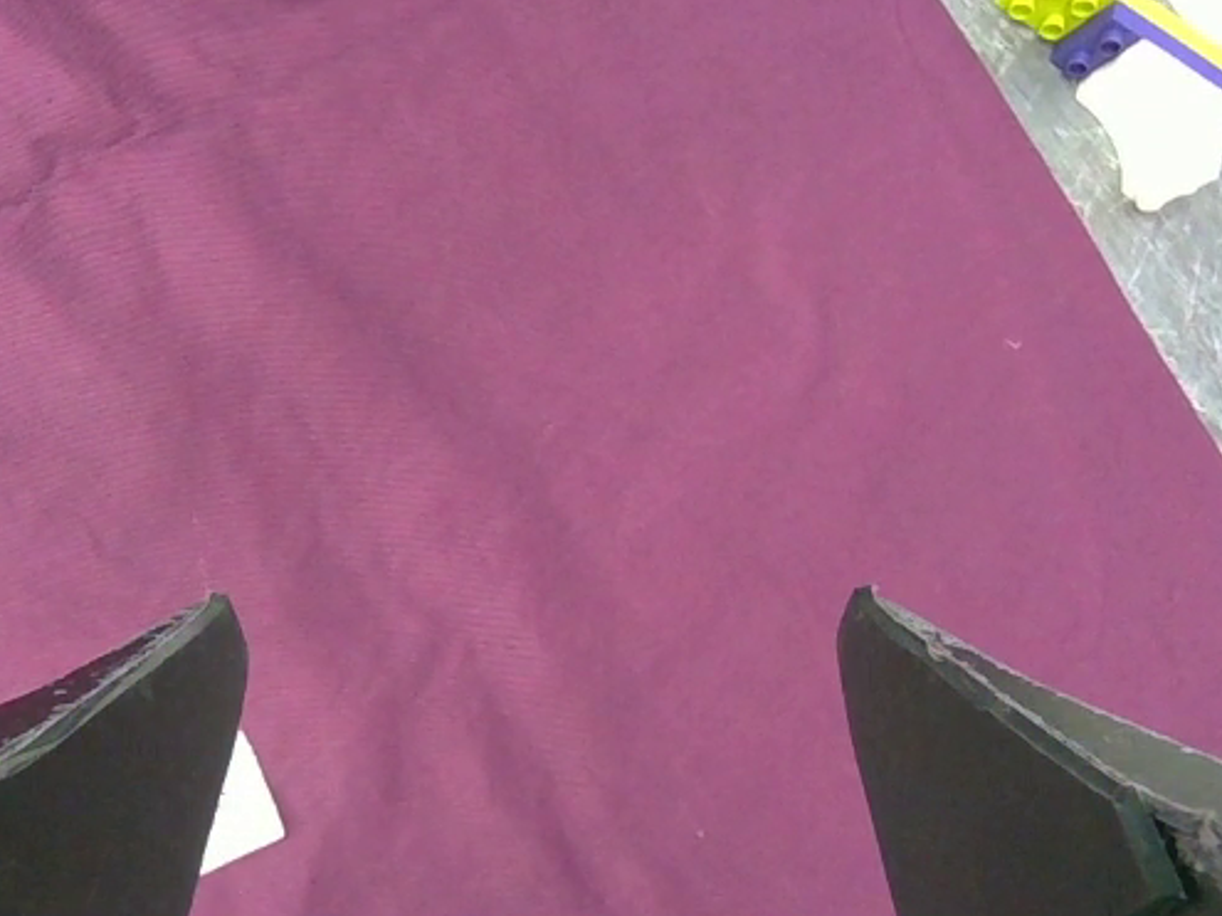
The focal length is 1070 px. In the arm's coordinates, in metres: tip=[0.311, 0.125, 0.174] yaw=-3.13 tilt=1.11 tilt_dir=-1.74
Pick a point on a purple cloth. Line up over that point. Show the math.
Purple cloth: pixel (457, 277)
Spot straight below the gripper: (345, 666)
Error right in the picture ≈ 0.029 m
Error up in the picture ≈ 0.118 m
Picture right, in the arm's axes = (cos(yaw), sin(yaw)) = (cos(-3.13), sin(-3.13)) = (-1.000, -0.012)
Picture up, in the arm's axes = (-sin(yaw), cos(yaw)) = (0.012, -1.000)
Move = error right × picture right + error up × picture up = 0.029 × (-1.000, -0.012) + 0.118 × (0.012, -1.000) = (-0.028, -0.118) m
Target = tip + move = (0.311, 0.125) + (-0.028, -0.118) = (0.283, 0.007) m
Distance to move = √((-0.028)² + (-0.118)²) = 0.121 m
Lined up already (within 0.02 m)? 0.121 ≥ 0.02, so no
